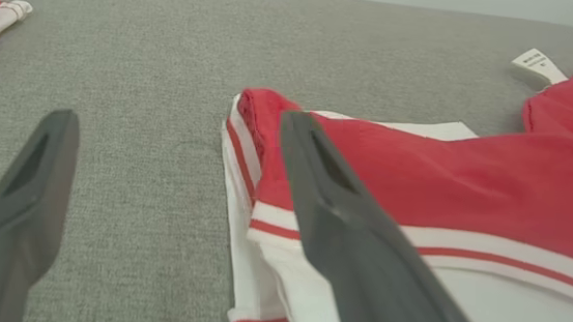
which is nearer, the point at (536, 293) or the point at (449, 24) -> point at (536, 293)
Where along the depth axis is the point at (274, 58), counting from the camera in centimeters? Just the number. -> 32.6
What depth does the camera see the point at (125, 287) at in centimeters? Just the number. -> 18.5
